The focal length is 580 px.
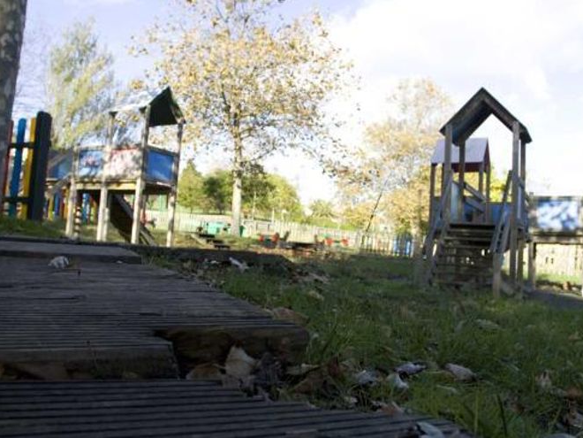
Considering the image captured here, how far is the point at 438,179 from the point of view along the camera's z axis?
33.7 metres

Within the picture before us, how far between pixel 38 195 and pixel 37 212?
252 millimetres

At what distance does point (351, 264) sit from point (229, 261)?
29.7 feet

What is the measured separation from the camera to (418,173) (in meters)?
39.9

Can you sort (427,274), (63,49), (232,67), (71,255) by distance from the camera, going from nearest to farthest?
(71,255) < (427,274) < (232,67) < (63,49)

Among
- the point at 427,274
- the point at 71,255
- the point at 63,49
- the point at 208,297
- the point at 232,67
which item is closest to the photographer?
the point at 208,297

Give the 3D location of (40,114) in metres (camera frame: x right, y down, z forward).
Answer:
(-3.82, -1.59, 8.98)

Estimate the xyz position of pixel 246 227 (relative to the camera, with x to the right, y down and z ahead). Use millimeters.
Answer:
(-2888, 575, 37847)

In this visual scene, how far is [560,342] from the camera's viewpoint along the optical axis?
3732mm

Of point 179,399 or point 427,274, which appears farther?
point 427,274

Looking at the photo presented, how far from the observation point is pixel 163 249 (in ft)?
17.5

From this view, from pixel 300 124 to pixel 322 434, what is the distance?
2654 cm

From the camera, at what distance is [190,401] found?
1198 mm

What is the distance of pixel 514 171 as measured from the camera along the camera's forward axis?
456 inches

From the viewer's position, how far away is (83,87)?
118ft

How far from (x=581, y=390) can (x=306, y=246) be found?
20.7 m

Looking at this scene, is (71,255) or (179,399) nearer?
(179,399)

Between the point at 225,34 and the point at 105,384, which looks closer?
the point at 105,384

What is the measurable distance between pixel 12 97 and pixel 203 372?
8.33m

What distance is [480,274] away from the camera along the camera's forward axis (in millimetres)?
10925

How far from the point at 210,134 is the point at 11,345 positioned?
2636 cm

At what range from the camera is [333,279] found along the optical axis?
284 inches

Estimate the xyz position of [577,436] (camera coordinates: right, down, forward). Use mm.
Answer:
(897, 682, 1780)
